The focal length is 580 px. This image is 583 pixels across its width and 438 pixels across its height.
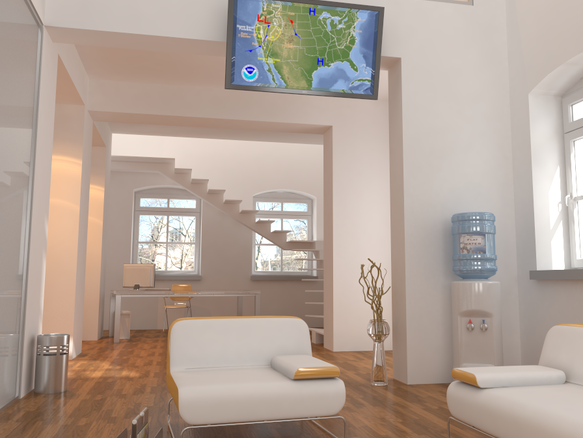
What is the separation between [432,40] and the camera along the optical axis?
5487 mm

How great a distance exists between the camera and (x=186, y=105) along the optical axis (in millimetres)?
7430

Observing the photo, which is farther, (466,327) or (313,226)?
(313,226)

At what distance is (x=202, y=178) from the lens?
37.2 ft

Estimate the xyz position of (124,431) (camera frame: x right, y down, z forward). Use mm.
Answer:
(-873, 1112, 3058)

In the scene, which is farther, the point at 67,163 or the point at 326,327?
the point at 326,327

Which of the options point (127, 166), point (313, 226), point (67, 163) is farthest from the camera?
point (313, 226)

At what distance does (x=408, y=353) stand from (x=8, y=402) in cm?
320

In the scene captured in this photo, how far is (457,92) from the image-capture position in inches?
216

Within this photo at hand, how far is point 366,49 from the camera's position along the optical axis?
5.16 metres

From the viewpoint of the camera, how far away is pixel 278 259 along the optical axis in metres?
13.6

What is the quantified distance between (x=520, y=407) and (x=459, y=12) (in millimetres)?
4175

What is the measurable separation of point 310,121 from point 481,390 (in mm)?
5307

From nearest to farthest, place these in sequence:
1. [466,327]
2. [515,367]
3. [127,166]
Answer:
[515,367] → [466,327] → [127,166]

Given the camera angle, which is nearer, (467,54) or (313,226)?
(467,54)

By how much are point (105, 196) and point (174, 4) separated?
4920 millimetres

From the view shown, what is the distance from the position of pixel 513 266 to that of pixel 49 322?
506cm

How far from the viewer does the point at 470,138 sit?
17.9 feet

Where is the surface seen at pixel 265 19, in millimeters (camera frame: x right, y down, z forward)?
(-221, -1716, 4952)

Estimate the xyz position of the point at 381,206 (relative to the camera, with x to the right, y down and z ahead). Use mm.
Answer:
(1224, -173, 7809)

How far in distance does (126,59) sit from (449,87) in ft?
11.8

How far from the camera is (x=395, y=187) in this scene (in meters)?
5.48

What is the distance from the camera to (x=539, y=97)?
5301 mm
